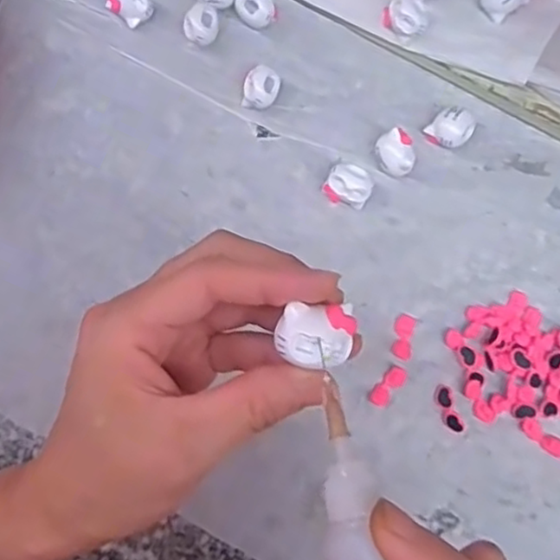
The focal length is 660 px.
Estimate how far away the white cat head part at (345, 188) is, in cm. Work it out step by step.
Endpoints: (327, 175), (370, 197)
Physical size ≈ 2.7 cm
Apparent size = √((370 − 327)² + (197 − 175)²) = 48 px
Distance from the camera = focal length × physical size / apparent size = 660 × 2.7 / 48 = 37.1 cm
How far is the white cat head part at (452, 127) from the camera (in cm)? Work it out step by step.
Endpoints: (435, 144), (469, 110)
Physical size ≈ 2.8 cm
Apparent size = √((469 − 435)² + (144 − 110)²) = 48 px
Distance from the camera = focal length × physical size / apparent size = 660 × 2.8 / 48 = 38.5 cm
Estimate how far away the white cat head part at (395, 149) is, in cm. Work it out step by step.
Endpoints: (395, 126), (395, 177)
Physical size ≈ 3.0 cm
Apparent size = 177 − 126 = 51 px
Distance from the camera = focal length × physical size / apparent size = 660 × 3.0 / 51 = 38.8 cm
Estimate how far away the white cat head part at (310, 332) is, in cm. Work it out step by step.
Endpoints: (273, 333), (355, 333)
Physical size ≈ 2.7 cm
Apparent size = 355 − 273 = 82 px
Distance from the camera = focal length × physical size / apparent size = 660 × 2.7 / 82 = 21.7 cm
